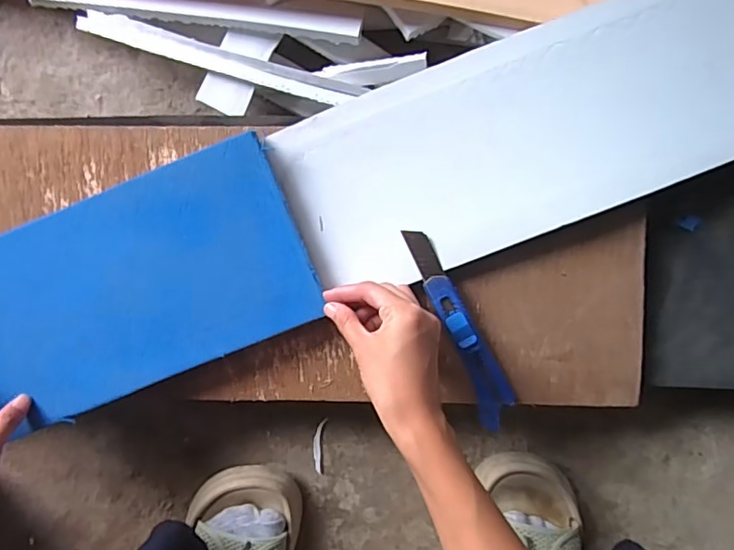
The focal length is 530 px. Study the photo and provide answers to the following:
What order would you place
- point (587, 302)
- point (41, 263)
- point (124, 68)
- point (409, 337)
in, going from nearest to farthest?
point (409, 337), point (41, 263), point (587, 302), point (124, 68)

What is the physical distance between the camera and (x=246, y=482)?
47.6cm

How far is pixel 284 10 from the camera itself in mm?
443

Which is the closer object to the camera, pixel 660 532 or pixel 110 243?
pixel 110 243

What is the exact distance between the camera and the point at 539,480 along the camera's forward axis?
48.2 centimetres

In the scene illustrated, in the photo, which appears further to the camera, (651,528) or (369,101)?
(651,528)

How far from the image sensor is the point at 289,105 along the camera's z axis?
461 mm

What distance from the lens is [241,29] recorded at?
0.448 m

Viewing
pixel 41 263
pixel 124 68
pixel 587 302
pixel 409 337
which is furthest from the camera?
pixel 124 68

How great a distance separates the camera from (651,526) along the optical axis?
0.526 meters

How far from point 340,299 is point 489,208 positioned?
0.448 ft

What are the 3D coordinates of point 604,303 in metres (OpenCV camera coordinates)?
(0.192, 0.023, 0.438)

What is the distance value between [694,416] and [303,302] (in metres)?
0.395

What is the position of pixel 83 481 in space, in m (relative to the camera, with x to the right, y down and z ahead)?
(-0.281, 0.205, 0.505)

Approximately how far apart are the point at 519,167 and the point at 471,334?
0.136m

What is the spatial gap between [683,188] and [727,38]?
4.61 inches

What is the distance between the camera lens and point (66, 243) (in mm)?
392

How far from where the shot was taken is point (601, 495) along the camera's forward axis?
0.521 metres

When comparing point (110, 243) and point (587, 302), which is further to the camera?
point (587, 302)

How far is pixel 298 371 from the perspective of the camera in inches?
17.30

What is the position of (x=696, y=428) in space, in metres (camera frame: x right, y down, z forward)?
(0.314, 0.147, 0.518)

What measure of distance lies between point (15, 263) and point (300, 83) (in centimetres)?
27.0

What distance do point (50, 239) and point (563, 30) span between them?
0.422m
